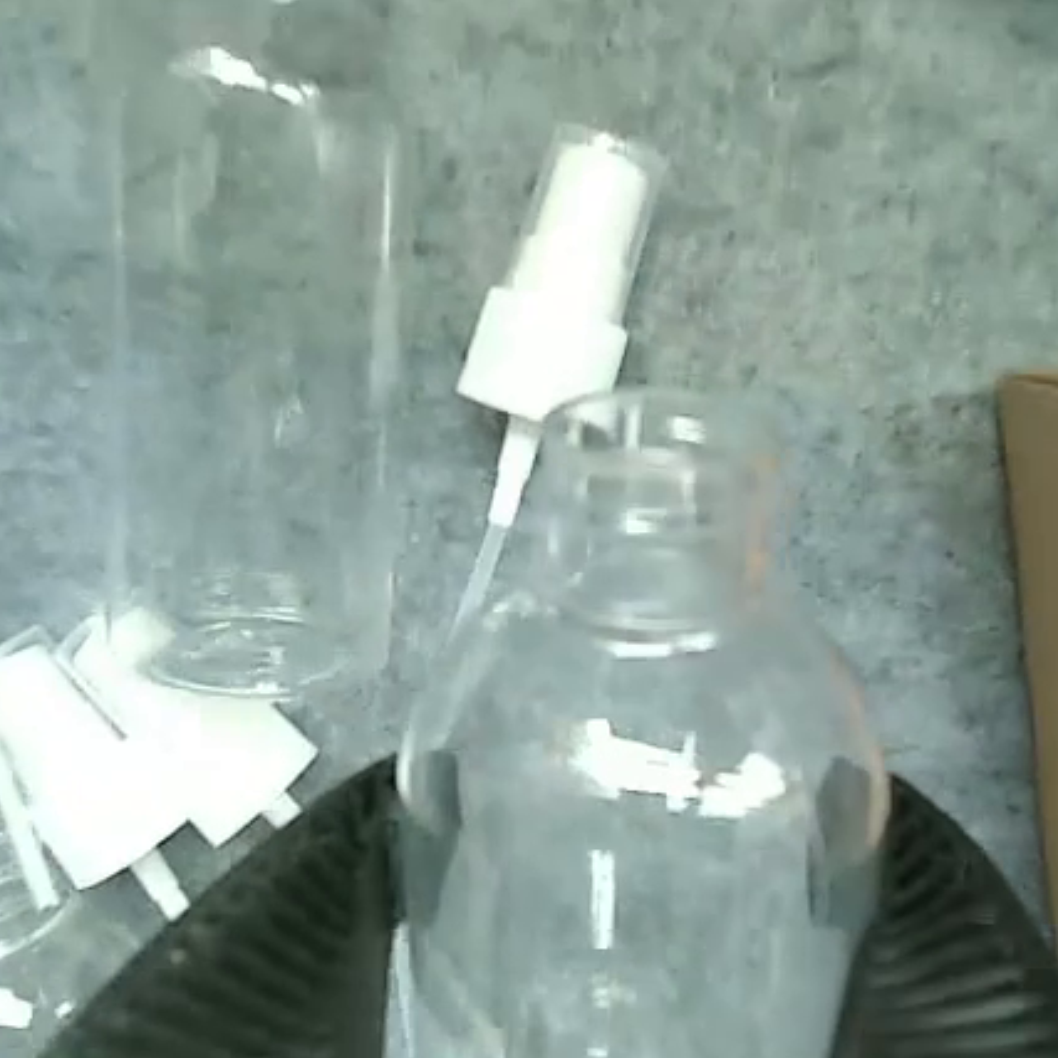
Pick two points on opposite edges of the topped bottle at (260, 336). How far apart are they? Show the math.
Physical size ≈ 4.6 cm
Edge pixels: (116, 339), (396, 334)
Size in pixels = √((396 - 116)² + (339 - 334)²) = 280 px
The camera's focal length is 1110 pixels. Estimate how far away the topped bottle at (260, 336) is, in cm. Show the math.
Distance = focal length · physical size / size in pixels = 1110 · 4.6 / 280 = 18.2 cm
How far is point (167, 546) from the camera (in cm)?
19.2
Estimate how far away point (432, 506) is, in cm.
18.9
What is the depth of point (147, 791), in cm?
18.6
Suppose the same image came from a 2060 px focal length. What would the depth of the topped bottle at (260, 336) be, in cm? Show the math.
Distance = focal length · physical size / size in pixels = 2060 · 4.6 / 280 = 33.8 cm
